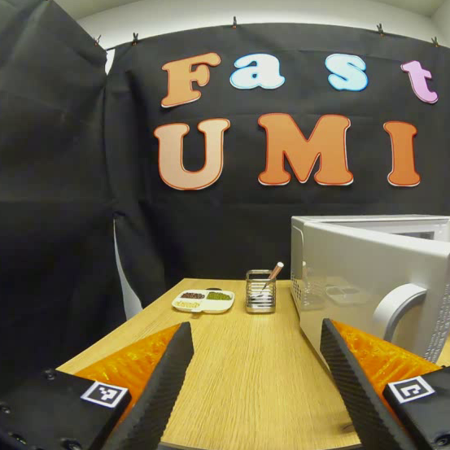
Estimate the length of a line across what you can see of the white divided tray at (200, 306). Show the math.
Physical span ≈ 16.0 cm
Edge pixels: (172, 301), (233, 301)
Span in the image = 233 - 172 = 61 px
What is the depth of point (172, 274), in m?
1.058
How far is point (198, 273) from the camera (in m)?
1.024
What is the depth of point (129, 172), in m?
1.020
